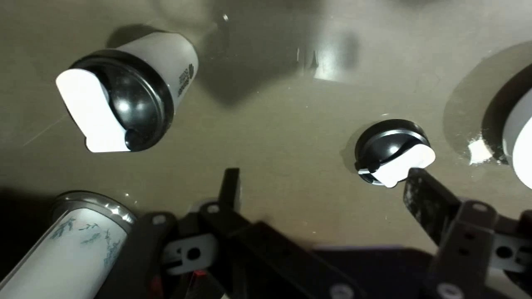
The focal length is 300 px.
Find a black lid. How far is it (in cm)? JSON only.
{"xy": [141, 102], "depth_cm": 25.9}
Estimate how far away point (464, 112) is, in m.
0.385
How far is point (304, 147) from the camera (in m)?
0.444
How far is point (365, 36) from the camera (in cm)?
34.8
